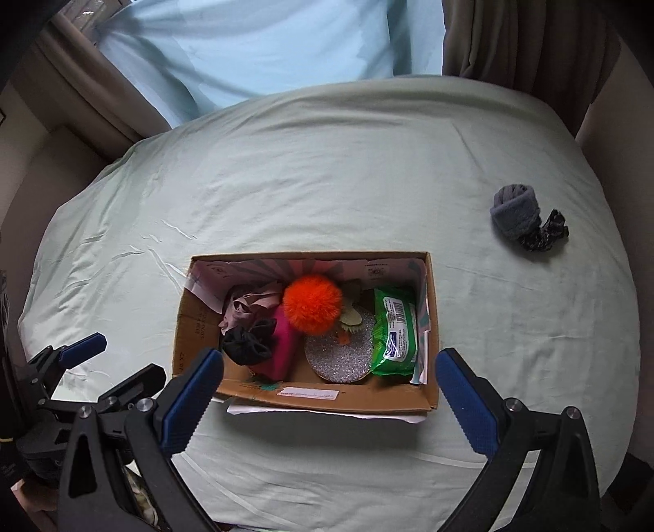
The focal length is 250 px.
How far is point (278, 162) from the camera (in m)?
0.458
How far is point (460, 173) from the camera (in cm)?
36.0
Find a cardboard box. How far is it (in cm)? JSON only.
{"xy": [375, 394], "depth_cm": 24.6}
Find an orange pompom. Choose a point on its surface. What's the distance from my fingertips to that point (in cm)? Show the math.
Where the fingertips would meet: pixel (328, 349), depth: about 12.9 cm
Orange pompom: pixel (312, 300), depth: about 27.1 cm
Ahead = object depth - fingertip depth = 27.1 - 12.9 = 14.2 cm
Right of the fingertips: about -1.6 cm
Down from the fingertips: about -1.5 cm
Distance = sqrt(ahead^2 + right^2 + down^2) = sqrt(14.2^2 + (-1.6)^2 + (-1.5)^2) = 14.4 cm
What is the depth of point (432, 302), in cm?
22.2
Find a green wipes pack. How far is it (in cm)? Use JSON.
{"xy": [393, 331], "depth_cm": 26.5}
